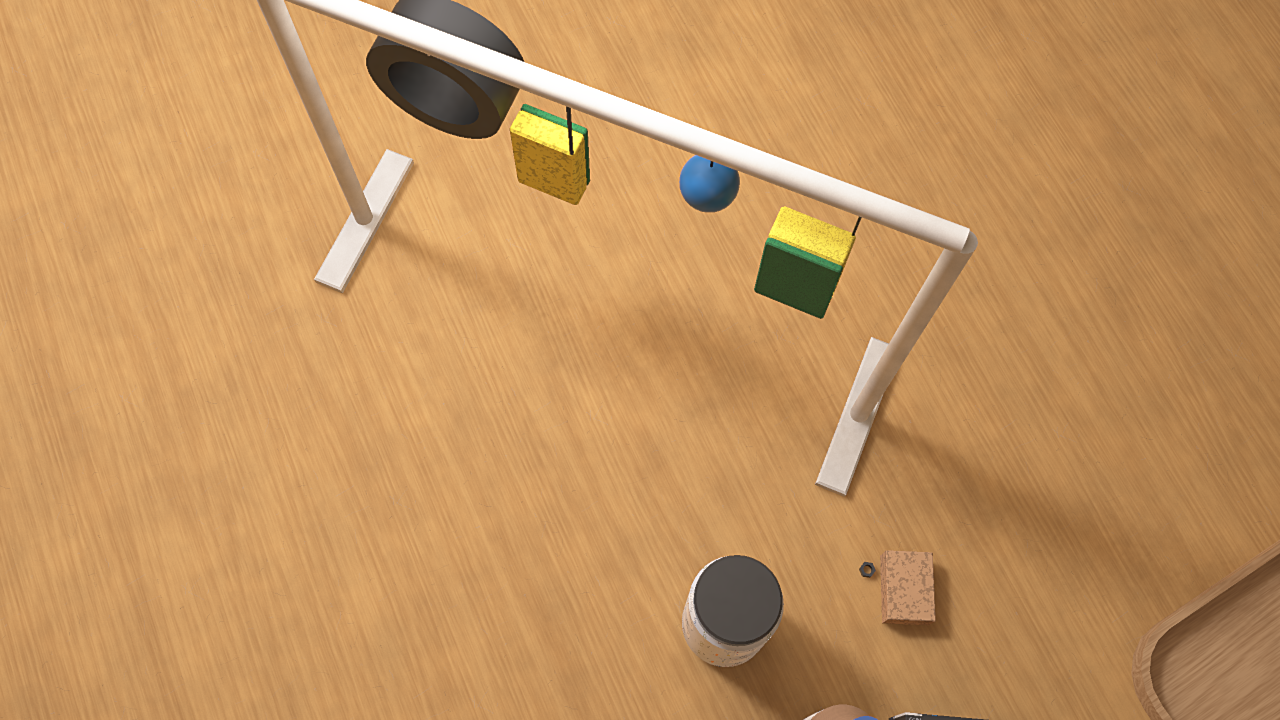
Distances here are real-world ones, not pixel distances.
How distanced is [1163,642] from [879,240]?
0.465 metres

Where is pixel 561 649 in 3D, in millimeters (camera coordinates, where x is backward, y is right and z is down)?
(-1115, -71, 262)

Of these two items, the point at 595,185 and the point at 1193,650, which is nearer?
the point at 1193,650

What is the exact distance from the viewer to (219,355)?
1.206 meters

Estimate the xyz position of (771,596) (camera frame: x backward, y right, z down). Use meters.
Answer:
(-0.991, 0.106, 0.190)

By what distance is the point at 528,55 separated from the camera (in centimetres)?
132.9

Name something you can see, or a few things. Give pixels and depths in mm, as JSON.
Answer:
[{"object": "jar", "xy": [732, 610], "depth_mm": 987}]

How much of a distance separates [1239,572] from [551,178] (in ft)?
2.359

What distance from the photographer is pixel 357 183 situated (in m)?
1.175

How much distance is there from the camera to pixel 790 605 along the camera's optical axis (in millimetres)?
1132

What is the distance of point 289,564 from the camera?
3.732 feet

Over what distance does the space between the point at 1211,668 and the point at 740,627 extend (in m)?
0.462

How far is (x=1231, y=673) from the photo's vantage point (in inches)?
43.88

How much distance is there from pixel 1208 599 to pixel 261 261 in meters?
0.958

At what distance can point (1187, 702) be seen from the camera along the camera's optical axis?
1.105m

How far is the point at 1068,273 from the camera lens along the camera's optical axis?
1.251m

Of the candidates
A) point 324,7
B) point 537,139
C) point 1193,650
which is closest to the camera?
point 324,7
